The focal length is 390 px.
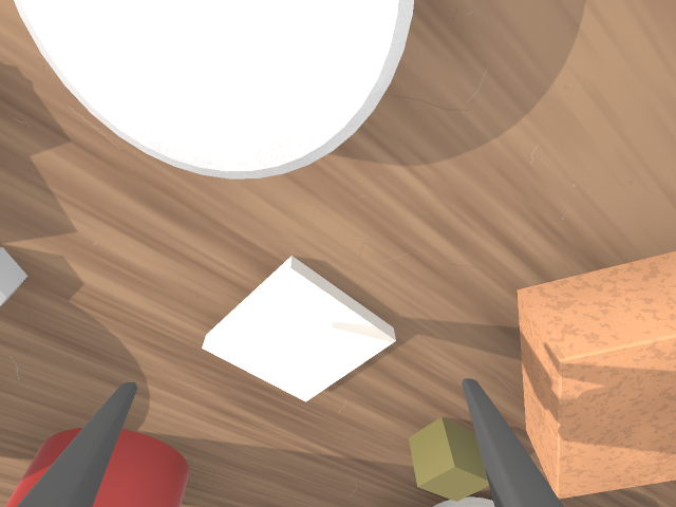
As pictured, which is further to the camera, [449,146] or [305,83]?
[449,146]

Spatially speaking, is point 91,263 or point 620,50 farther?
point 91,263

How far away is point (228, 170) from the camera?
10.2cm

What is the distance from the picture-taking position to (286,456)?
0.256 meters

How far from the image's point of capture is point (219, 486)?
0.276 metres

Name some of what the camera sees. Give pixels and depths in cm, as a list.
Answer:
- block (448, 459): 21.6 cm
- tile (299, 332): 17.6 cm

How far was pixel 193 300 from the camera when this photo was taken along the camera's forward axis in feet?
0.572

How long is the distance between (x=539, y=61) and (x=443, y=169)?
0.043 metres

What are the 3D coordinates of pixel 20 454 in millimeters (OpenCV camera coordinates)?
(-197, 125, 244)

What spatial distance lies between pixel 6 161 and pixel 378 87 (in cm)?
13.0

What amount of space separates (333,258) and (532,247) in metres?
0.083

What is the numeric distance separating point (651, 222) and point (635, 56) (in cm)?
6.9

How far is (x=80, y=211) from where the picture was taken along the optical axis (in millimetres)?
147

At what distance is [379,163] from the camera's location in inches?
5.49

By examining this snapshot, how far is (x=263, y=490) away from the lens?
28.2 centimetres

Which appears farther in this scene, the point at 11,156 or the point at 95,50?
the point at 11,156

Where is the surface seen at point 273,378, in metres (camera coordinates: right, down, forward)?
(-0.032, 0.062, 0.195)

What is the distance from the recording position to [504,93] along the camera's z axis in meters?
0.127
